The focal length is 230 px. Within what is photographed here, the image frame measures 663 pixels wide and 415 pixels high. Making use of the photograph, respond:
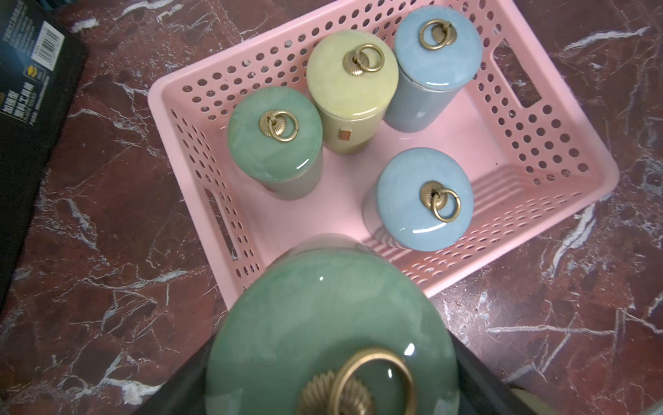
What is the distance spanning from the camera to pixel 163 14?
0.305m

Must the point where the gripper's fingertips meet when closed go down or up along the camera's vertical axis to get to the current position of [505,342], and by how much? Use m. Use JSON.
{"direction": "down", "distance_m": 0.091}

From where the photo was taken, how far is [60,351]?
0.247 meters

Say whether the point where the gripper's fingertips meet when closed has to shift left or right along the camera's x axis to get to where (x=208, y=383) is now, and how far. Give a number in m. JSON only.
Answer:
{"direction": "left", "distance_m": 0.037}

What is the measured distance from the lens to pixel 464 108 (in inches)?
11.48

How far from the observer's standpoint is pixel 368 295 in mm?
67

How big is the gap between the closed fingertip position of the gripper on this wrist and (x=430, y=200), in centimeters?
12.4

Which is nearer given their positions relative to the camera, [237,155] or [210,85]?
[237,155]

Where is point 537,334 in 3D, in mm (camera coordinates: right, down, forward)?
(231, 134, 259)

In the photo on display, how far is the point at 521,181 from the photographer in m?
0.275

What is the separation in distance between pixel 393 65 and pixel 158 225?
0.294 m

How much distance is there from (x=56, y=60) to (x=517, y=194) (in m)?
0.551

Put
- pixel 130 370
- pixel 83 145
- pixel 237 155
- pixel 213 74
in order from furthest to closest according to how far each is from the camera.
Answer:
1. pixel 83 145
2. pixel 130 370
3. pixel 213 74
4. pixel 237 155

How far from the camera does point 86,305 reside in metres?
0.254

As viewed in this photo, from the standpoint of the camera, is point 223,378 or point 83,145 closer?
point 223,378

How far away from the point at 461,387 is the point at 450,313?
21.8 cm

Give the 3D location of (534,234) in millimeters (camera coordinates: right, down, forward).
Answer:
(168, 22, 191)

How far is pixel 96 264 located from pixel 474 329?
0.430 meters

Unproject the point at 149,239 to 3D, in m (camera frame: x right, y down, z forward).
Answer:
(-0.208, 0.035, 0.265)

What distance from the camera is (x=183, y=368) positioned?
71 mm

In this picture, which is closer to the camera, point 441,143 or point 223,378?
point 223,378

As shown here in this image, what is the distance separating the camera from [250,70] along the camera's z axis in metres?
0.230

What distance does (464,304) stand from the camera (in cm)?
26.2

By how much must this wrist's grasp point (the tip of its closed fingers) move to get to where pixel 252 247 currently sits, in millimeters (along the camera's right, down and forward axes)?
(-84, -9, 154)

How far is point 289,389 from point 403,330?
0.034m

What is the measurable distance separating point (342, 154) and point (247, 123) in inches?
4.72

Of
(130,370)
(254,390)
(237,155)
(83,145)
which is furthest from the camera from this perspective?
(83,145)
